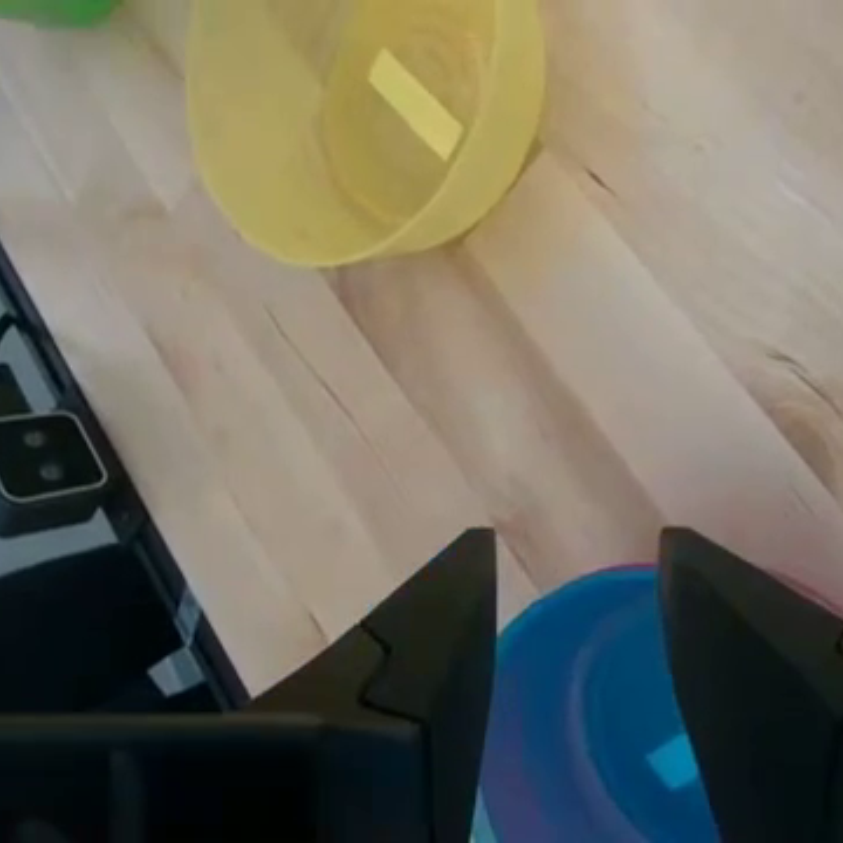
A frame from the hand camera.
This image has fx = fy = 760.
<question>Suppose you drive the end effector forward by 8 inches. Would you still come up short of the blue bowl located at (586, 769)?</question>
<answer>No</answer>
<question>What lateral offset do the fingertips have to make up to be aligned with the yellow bowl located at (364, 97)? Reply in plain English.</question>
<answer>Best guess: 2.5 inches to the left.</answer>
<question>wrist view, fingers at the blue bowl located at (586, 769), up or down? Reply in plain English.</question>
<answer>It's down.</answer>
